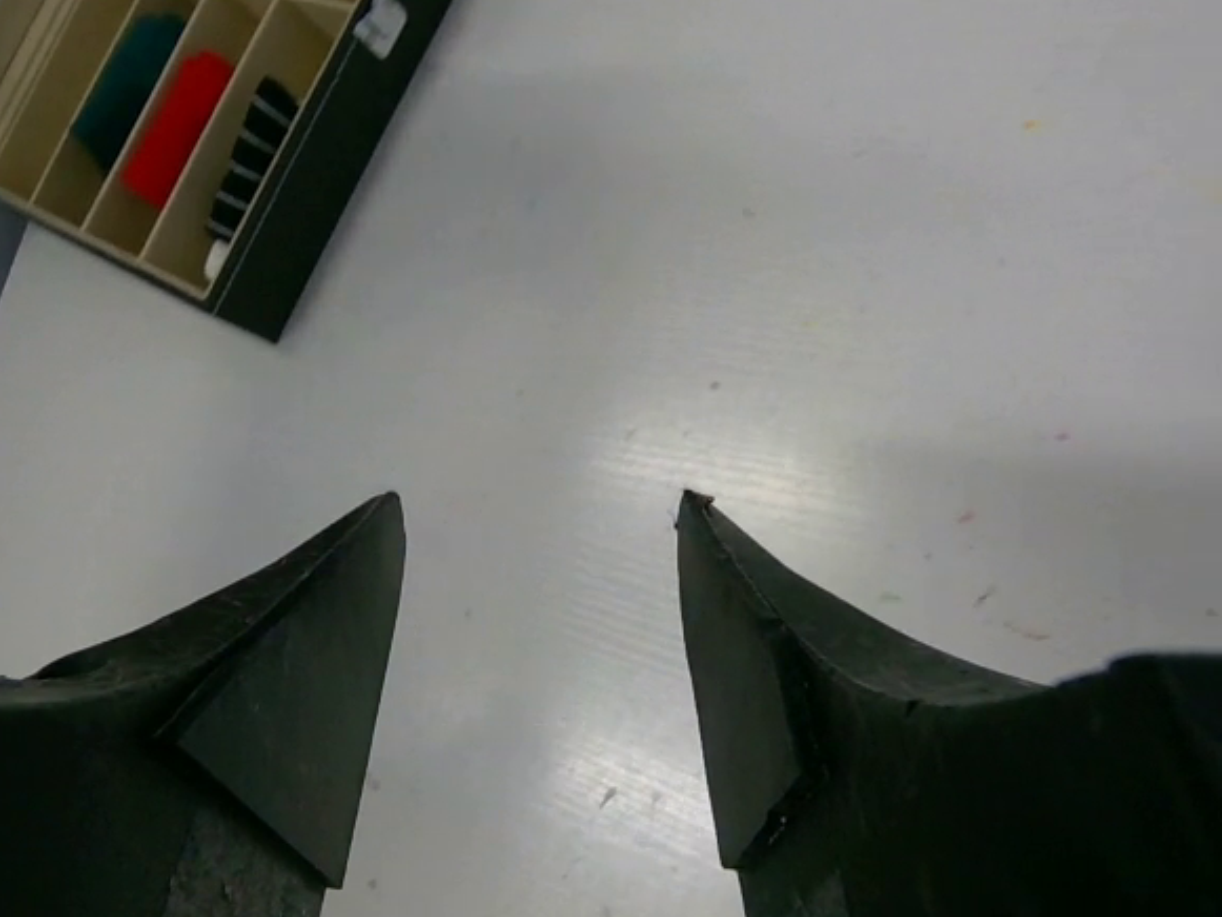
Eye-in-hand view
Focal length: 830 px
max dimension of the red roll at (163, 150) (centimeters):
9
